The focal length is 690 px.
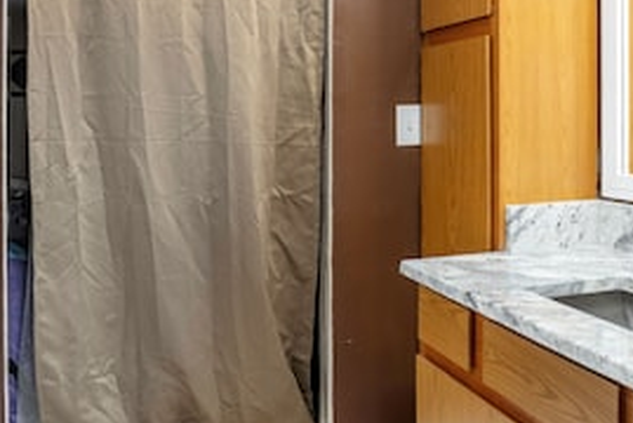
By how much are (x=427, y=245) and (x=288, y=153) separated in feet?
1.78

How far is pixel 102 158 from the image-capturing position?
2091 millimetres

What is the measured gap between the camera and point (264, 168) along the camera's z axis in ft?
7.28

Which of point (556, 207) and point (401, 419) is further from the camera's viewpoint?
point (401, 419)

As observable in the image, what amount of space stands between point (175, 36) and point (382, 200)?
2.79ft

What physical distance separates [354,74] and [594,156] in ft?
2.55

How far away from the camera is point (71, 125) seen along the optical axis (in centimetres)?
204

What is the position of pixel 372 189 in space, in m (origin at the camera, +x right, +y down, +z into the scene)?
(0.19, -0.08, 2.28)

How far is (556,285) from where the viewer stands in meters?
1.58

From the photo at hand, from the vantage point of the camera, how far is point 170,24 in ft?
6.80

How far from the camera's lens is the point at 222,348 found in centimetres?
228

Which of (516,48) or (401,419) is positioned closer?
(516,48)

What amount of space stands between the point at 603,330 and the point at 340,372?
1192 mm

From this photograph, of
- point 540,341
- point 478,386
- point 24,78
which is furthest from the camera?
point 24,78

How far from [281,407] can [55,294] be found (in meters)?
0.80

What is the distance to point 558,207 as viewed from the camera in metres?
1.91

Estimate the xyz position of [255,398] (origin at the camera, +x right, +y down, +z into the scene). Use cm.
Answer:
(-19, 58, 233)

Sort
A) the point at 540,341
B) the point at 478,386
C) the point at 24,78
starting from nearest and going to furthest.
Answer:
the point at 540,341 < the point at 478,386 < the point at 24,78

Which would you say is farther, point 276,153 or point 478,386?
point 276,153

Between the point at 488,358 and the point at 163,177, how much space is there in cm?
111

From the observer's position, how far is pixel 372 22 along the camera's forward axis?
86.5 inches

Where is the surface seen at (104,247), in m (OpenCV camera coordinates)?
(-0.63, 0.10, 2.12)

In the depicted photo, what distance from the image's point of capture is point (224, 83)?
84.7 inches
